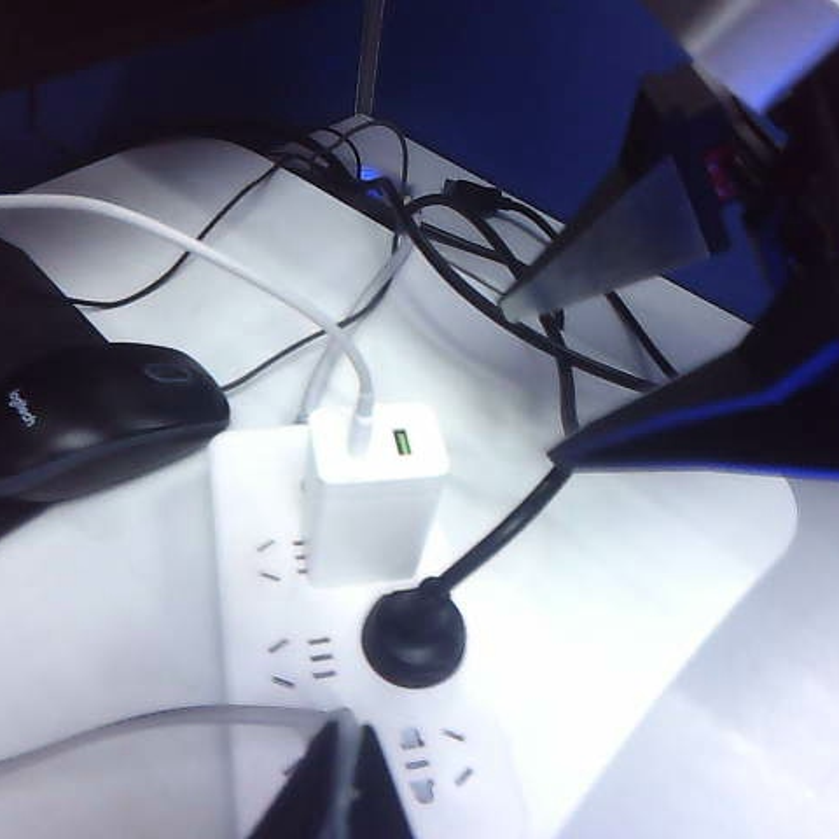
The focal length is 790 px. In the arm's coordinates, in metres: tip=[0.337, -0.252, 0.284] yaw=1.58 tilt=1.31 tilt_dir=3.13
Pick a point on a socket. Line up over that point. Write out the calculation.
Socket: at (245, 525)
Spot straight below the gripper: below the image
Error right in the image ≈ -0.051 m
Error up in the image ≈ 0.156 m
Image right, in the arm's axes = (cos(yaw), sin(yaw)) = (cos(1.58), sin(1.58)) = (-0.009, 1.000)
Image up, in the arm's axes = (-sin(yaw), cos(yaw)) = (-1.000, -0.009)
Move = error right * image right + error up * image up = -0.051 * (-0.009, 1.000) + 0.156 * (-1.000, -0.009) = (-0.156, -0.052) m
Goal = tip + move = (0.337, -0.252) + (-0.156, -0.052) = (0.181, -0.304) m
Length of the move = sqrt((-0.156)^2 + (-0.052)^2) = 0.164 m
Lined up before moving (within 0.02 m)? 0.164 >= 0.02, so no
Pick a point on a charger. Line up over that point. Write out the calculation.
Charger: at (373, 481)
Spot straight below the gripper: below the image
Error right in the image ≈ -0.001 m
Error up in the image ≈ 0.130 m
Image right, in the arm's axes = (cos(yaw), sin(yaw)) = (cos(1.58), sin(1.58)) = (-0.009, 1.000)
Image up, in the arm's axes = (-sin(yaw), cos(yaw)) = (-1.000, -0.009)
Move = error right * image right + error up * image up = -0.001 * (-0.009, 1.000) + 0.130 * (-1.000, -0.009) = (-0.130, -0.002) m
Goal = tip + move = (0.337, -0.252) + (-0.130, -0.002) = (0.207, -0.254) m
Length of the move = sqrt((-0.130)^2 + (-0.002)^2) = 0.130 m
Lined up before moving (within 0.02 m)? 0.130 >= 0.02, so no
